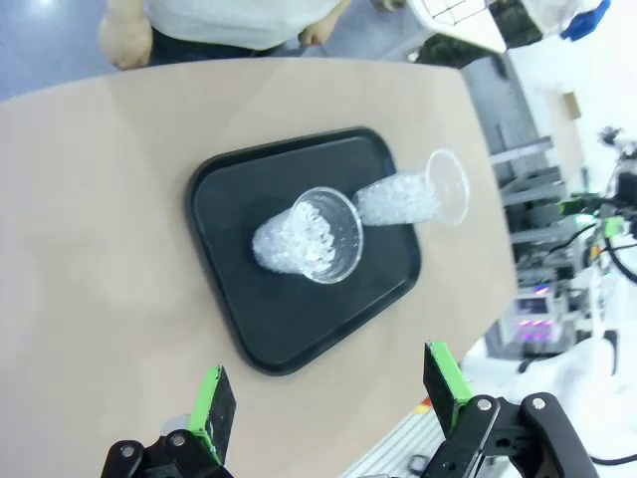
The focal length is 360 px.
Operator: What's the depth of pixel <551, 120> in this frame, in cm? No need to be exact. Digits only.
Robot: 181
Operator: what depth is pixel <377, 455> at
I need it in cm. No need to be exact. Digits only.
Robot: 67
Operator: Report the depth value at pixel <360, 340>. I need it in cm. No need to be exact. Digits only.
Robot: 51
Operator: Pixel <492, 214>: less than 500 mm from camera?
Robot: no
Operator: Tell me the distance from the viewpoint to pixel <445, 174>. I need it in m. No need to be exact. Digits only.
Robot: 0.42
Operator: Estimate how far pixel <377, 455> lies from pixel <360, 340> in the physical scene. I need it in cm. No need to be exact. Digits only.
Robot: 34
